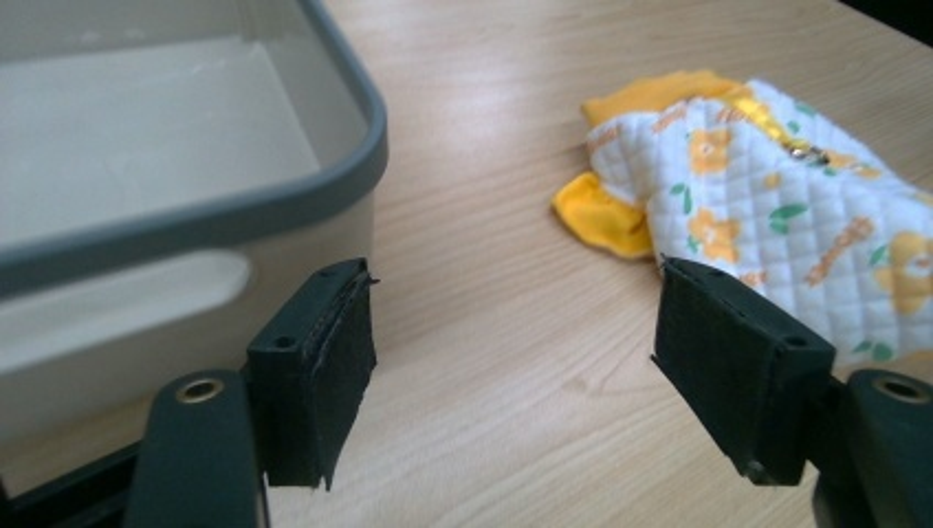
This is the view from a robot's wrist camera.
**Question:** Estimate the actual length of the yellow cuff at (608, 223). I need it in mm.
**Answer:** about 57 mm

**Question:** What's nearer the camera in this picture, the garment or the yellow cuff at (608, 223)?
**Answer:** the garment

